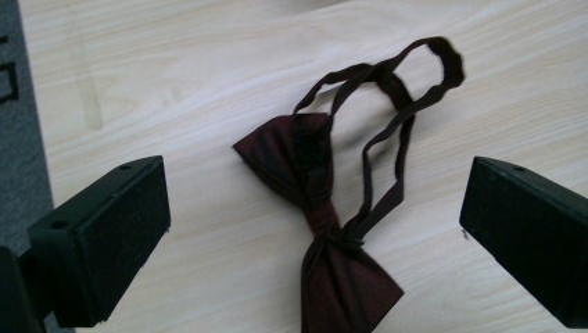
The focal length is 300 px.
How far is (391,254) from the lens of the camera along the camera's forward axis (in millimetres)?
167

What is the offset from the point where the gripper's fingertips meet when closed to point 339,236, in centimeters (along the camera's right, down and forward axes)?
(1.2, 3.2, 3.6)

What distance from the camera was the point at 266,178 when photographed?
0.17 m

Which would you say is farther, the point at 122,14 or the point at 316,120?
the point at 122,14

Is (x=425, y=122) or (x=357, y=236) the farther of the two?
(x=425, y=122)

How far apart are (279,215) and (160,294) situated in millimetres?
77

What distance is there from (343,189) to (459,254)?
74 millimetres

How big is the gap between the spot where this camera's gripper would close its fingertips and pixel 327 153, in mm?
57

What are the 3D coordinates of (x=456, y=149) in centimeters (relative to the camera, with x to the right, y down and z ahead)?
(9.8, -1.1, 17.9)

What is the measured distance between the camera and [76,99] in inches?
7.23

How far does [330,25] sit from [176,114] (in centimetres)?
11.3

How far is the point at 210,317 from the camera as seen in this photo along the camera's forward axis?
0.16 meters

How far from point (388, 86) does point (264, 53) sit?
0.264ft

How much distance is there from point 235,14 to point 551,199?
19.3 cm

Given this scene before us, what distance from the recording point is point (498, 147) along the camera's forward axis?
180mm

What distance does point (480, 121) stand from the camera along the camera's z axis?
18.3 cm

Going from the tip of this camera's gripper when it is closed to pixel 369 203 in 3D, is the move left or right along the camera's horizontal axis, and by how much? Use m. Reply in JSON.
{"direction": "right", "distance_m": 0.028}

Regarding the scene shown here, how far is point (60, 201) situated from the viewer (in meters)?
0.17

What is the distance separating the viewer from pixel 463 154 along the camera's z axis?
0.18 m

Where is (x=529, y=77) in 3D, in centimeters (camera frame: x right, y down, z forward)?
(14.9, -5.7, 18.9)

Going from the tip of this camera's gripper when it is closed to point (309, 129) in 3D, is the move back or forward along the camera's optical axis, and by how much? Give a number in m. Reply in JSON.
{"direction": "forward", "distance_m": 0.048}

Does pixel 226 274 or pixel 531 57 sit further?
pixel 531 57

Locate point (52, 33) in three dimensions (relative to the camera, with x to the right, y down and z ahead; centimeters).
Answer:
(-15.6, -8.6, 19.2)

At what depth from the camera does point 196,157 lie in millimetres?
177

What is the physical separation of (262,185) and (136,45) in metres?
0.12
